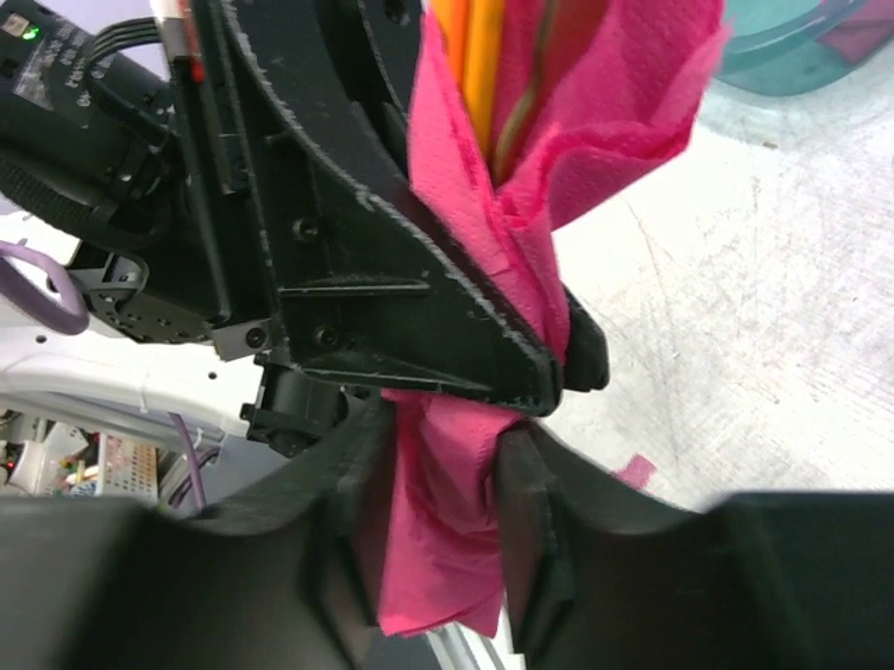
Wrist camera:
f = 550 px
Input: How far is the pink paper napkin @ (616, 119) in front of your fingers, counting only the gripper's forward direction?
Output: Approx. 0.012 m.
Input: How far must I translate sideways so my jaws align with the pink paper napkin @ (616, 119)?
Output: Close to 0.034 m to the right.
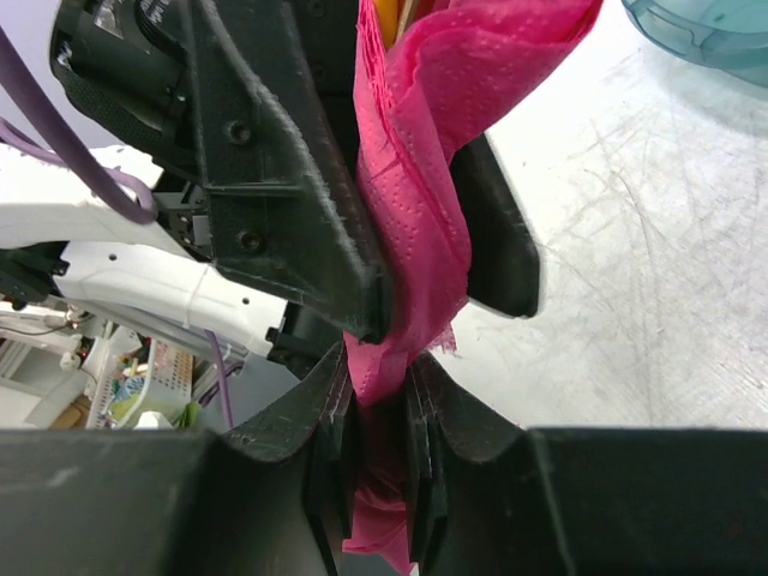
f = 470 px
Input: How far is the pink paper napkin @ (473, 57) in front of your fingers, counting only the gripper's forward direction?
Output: Approx. 0.005 m.
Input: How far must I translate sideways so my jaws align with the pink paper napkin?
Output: Close to 0.020 m to the right.
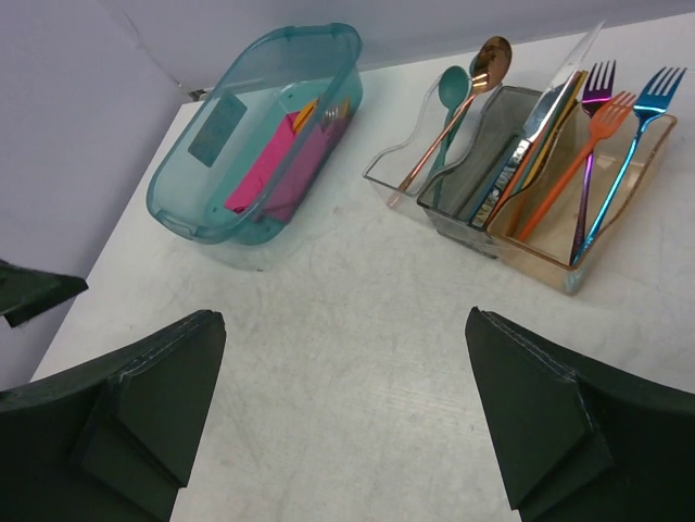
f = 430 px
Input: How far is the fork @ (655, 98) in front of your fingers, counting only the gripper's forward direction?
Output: Approx. 0.250 m.
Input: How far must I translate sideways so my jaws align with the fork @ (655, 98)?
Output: Close to 0.263 m to the right.
